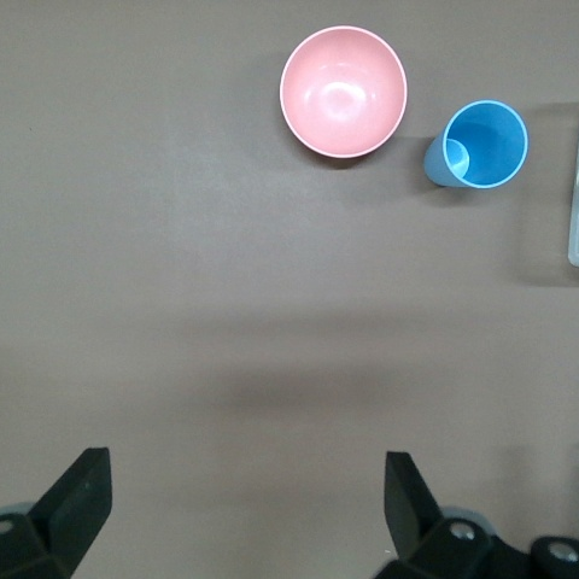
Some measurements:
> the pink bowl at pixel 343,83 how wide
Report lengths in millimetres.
133 millimetres, roughly.
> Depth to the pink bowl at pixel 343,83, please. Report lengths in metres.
Roughly 0.527 metres from the viewpoint.
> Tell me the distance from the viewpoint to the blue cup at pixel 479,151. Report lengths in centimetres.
52.6 centimetres, roughly.
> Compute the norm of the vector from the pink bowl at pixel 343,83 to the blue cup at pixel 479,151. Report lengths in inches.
I get 6.8 inches.
